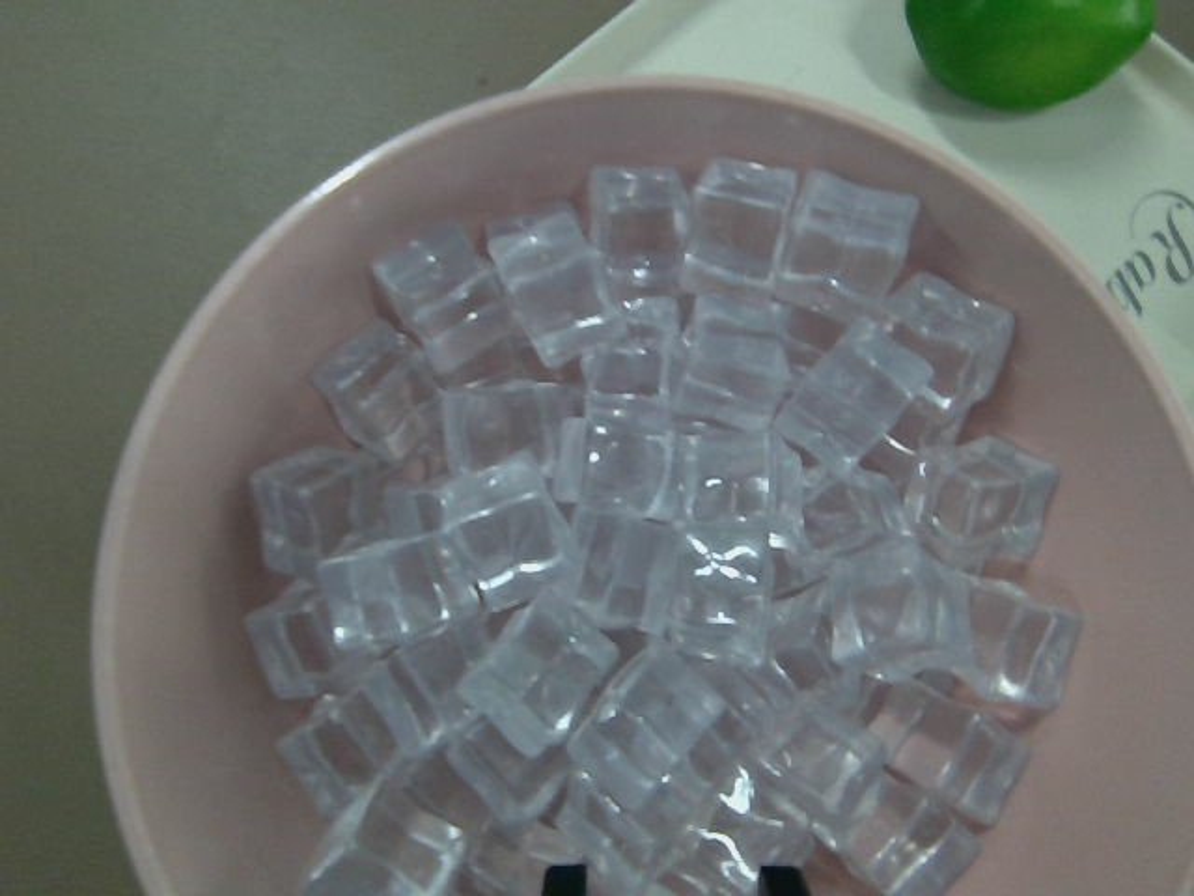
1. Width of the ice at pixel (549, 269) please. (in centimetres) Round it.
2 cm
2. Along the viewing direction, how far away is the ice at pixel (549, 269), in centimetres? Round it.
20 cm
